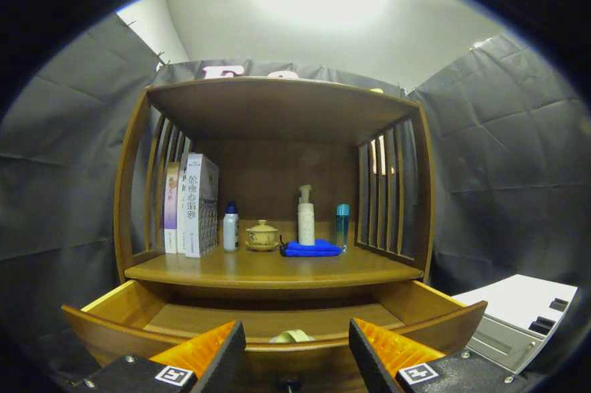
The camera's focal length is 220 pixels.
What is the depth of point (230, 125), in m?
0.49
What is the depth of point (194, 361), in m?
0.08
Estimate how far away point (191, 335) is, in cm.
29.5
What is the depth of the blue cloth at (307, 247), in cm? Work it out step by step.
Real size ≈ 13.6 cm
Edge pixels: (283, 247), (340, 247)
Size in the image = 340 − 283 = 57 px
Distance from the camera = focal length × real size / size in the image = 220 × 13.6 / 57 = 52.5 cm
